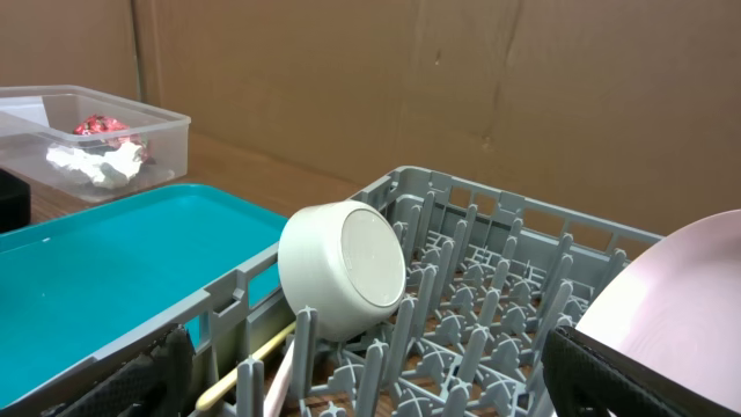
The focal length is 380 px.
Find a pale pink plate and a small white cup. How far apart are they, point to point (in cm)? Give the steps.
Pale pink plate: pixel (662, 314), depth ≈ 27.0 cm
Small white cup: pixel (340, 258), depth ≈ 26.9 cm
Difference in the image plane ≈ 23.7 cm
Depth difference = 27.0 - 26.9 = 0.1 cm
Distance = √(difference in the image plane² + depth difference²) = √(23.7² + 0.1²) = 23.7 cm
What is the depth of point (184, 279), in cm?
39.1
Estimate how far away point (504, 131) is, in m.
0.567
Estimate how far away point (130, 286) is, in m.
0.369
